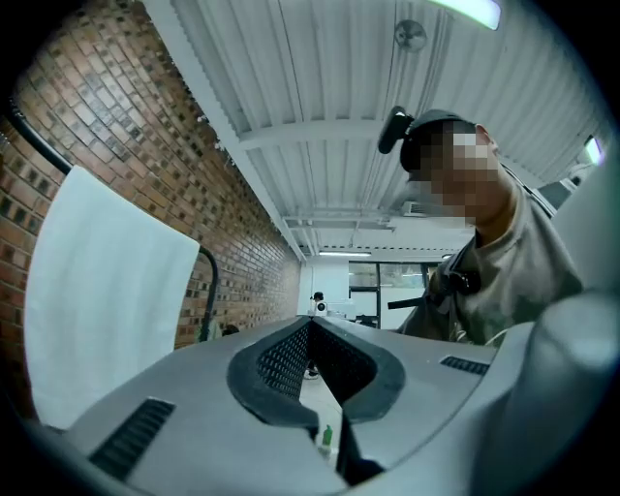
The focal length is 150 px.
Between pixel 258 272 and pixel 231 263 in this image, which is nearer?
pixel 231 263

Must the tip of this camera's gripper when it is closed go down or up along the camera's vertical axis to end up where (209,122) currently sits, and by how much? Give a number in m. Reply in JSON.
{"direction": "up", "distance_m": 0.948}

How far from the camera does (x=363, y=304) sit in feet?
12.871

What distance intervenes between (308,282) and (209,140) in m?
3.820

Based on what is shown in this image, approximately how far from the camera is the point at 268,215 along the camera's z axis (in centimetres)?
197.0

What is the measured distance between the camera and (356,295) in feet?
13.201

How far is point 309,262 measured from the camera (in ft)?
14.101

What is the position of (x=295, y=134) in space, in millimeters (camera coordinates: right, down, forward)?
(-123, -1001, 1133)

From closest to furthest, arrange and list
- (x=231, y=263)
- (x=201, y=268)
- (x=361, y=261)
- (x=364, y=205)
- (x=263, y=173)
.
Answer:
(x=201, y=268) < (x=231, y=263) < (x=263, y=173) < (x=364, y=205) < (x=361, y=261)

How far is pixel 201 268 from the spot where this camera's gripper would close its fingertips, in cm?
106.4

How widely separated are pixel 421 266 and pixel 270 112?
5431mm

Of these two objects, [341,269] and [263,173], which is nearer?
[263,173]

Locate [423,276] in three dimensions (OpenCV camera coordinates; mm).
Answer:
(3698, 1028, 3990)

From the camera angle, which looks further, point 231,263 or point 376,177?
point 376,177

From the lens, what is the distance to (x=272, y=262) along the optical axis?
217.7 cm

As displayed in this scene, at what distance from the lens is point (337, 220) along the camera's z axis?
2.464m

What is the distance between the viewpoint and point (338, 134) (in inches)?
43.41

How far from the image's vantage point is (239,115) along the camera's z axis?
1.100 meters

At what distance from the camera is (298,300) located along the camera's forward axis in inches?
154.43

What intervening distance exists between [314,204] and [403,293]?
149.60 inches

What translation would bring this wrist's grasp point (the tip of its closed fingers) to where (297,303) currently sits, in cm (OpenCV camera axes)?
(-33.5, 158.3, 378.3)

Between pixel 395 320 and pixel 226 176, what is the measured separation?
4.971m

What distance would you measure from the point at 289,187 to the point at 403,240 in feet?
10.873

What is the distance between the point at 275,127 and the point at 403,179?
5.633 feet

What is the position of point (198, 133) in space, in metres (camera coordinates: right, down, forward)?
(-0.742, -0.746, 0.688)

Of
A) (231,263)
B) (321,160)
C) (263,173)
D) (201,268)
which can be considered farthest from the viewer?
(263,173)

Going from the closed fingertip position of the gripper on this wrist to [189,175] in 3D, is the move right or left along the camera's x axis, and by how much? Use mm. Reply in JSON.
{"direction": "left", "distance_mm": 754}
